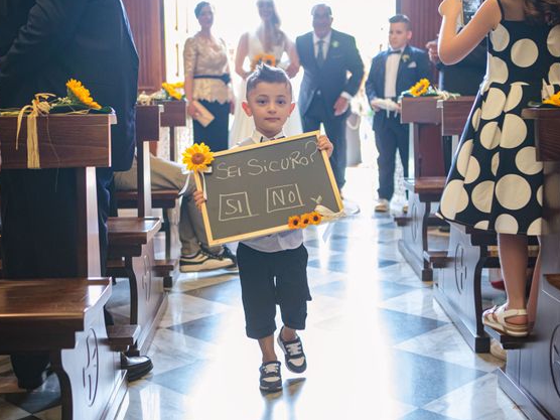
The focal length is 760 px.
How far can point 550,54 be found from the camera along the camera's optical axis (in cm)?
261

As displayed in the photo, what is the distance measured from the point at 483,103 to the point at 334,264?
2297 millimetres

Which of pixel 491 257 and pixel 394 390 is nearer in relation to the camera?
pixel 394 390

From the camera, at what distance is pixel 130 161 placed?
2902 mm

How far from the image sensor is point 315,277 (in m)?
4.46

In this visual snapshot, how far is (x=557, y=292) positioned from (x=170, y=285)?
101 inches

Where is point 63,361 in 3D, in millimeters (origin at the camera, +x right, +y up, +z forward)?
(-528, -369, 1870)

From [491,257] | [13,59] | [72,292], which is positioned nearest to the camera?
[72,292]

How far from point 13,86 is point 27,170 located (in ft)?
0.97

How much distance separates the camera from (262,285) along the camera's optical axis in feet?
8.78

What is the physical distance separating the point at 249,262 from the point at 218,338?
2.44ft

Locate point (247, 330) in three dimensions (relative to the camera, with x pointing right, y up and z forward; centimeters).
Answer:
(-12, -43, 270)

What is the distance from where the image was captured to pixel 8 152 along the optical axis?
2.23 metres

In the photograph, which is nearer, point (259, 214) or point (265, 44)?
point (259, 214)

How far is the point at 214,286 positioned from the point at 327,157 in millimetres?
1788

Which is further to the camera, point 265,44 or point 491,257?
point 265,44

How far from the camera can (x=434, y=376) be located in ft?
9.18

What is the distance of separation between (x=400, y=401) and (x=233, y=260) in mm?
2371

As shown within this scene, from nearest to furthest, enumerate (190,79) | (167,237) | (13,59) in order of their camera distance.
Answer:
(13,59) < (167,237) < (190,79)

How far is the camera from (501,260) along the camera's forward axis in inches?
105

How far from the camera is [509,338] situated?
2475 mm

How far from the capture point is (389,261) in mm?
4869

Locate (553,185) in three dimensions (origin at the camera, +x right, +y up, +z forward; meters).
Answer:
(0.86, 0.08, 2.41)
